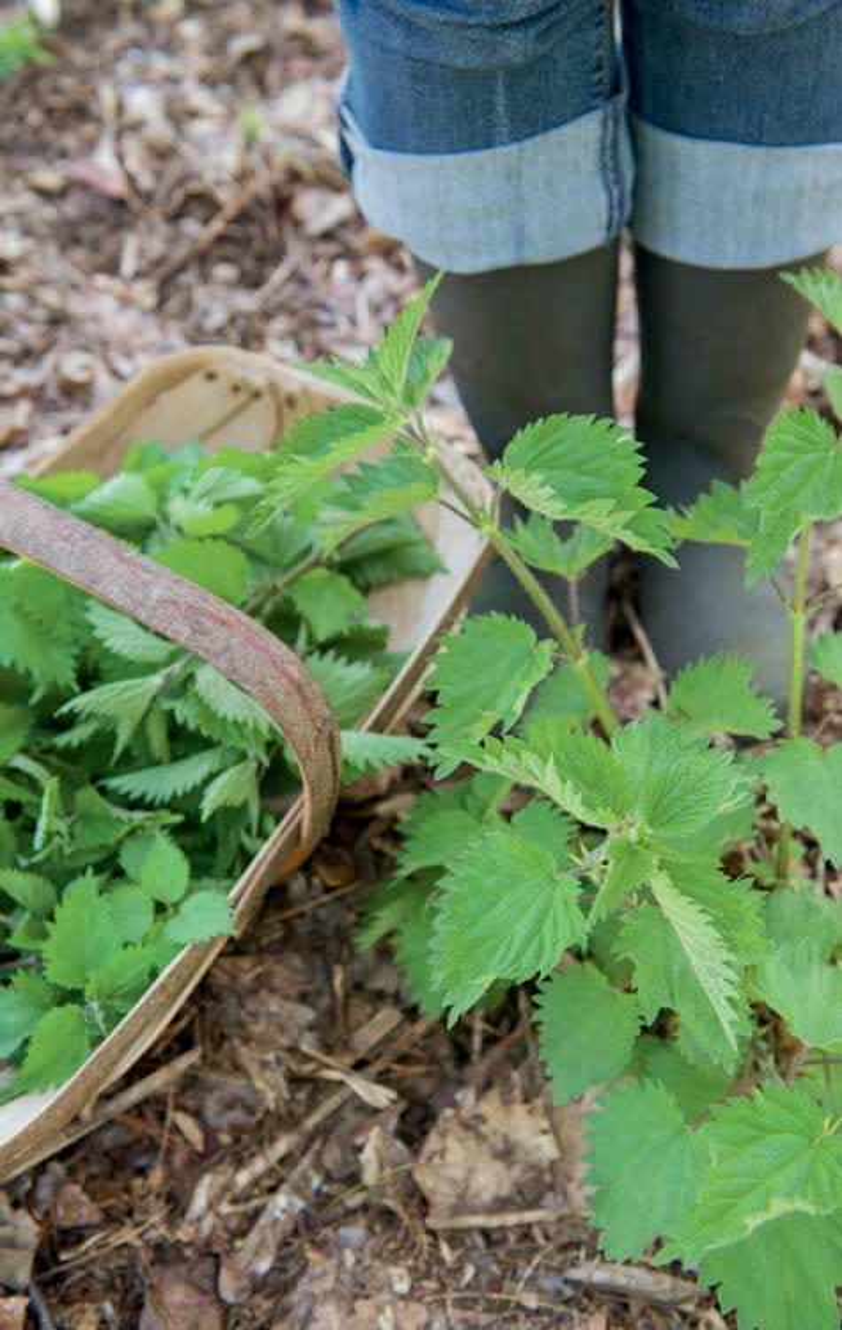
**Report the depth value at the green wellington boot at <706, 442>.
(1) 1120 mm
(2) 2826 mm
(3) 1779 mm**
1

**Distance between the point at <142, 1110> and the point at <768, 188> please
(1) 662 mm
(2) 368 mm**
1

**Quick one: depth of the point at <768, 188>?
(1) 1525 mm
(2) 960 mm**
2

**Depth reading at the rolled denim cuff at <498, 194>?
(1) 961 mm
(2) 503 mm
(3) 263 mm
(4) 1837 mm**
1

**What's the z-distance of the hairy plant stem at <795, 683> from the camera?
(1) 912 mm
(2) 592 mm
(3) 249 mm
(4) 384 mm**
1

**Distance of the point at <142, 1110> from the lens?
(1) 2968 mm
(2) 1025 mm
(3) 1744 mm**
2

